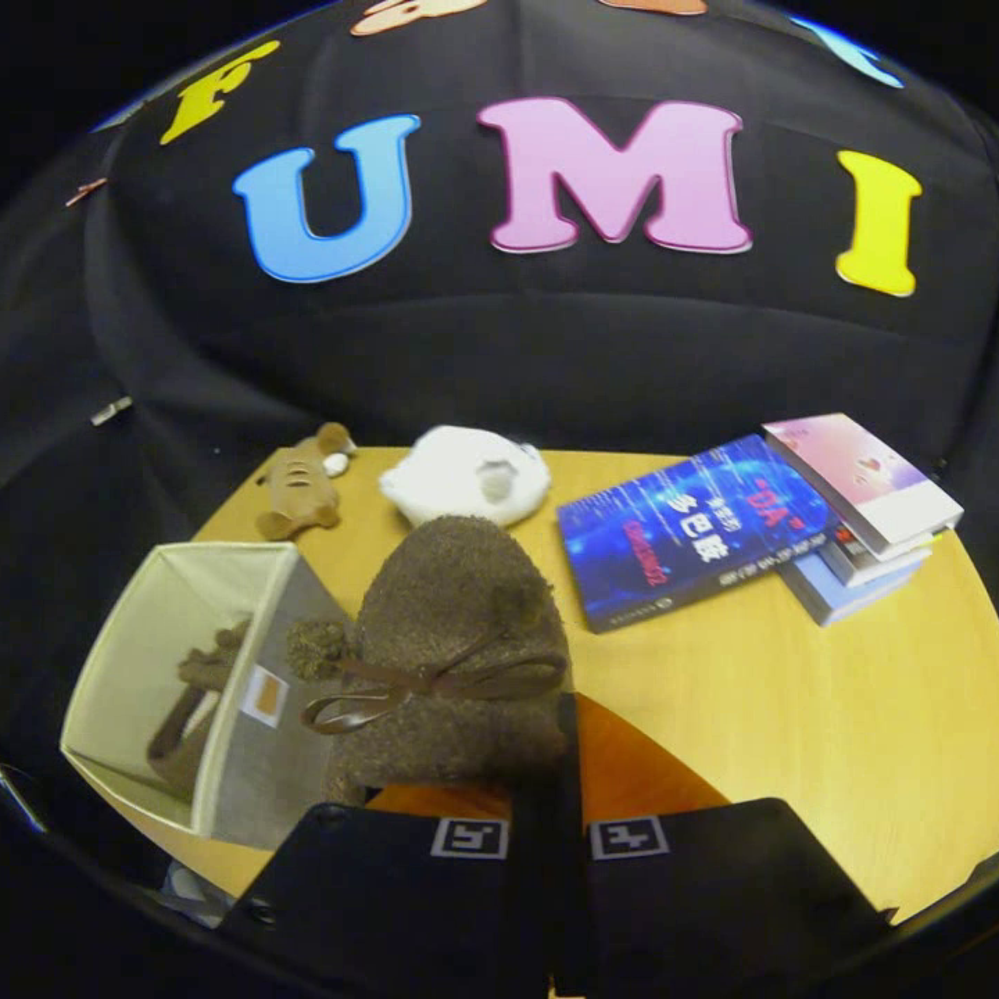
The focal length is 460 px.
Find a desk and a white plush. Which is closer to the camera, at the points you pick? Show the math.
Desk: at (834, 720), depth ≈ 31.4 cm
White plush: at (468, 476), depth ≈ 48.0 cm
Depths: 31.4 < 48.0
Answer: desk
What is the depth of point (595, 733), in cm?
11.5
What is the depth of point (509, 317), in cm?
60.9
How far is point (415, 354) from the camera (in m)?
0.668
